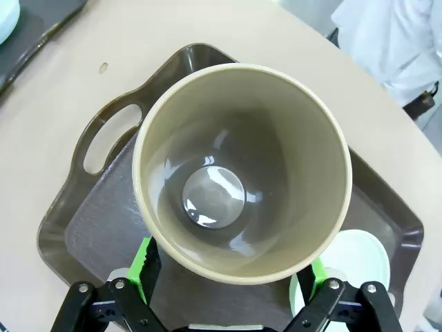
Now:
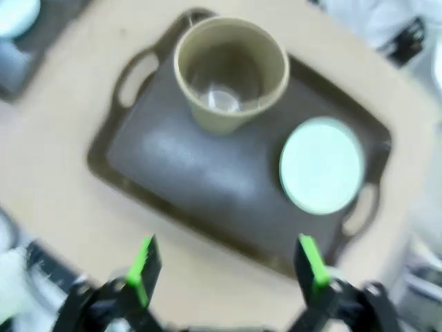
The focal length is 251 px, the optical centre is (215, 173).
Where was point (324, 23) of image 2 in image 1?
[365, 83]
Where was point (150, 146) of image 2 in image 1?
[118, 235]
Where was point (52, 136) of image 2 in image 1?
[6, 190]
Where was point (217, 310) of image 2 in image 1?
out of view
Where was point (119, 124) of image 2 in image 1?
[81, 195]
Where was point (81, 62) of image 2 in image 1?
[49, 100]
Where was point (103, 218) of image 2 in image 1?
[57, 307]
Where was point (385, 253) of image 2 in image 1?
out of view
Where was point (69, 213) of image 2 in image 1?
[20, 288]
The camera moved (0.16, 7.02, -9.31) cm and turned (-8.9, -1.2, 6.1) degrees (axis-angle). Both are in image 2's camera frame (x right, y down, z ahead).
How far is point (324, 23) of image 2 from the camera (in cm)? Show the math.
Same point in image 1: (365, 83)
Lens distortion: too large to triangulate
Estimated depth ≈ 33.0 cm
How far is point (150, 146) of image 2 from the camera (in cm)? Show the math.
Same point in image 1: (118, 235)
Lens distortion: too large to triangulate
Estimated depth ≈ 33.5 cm
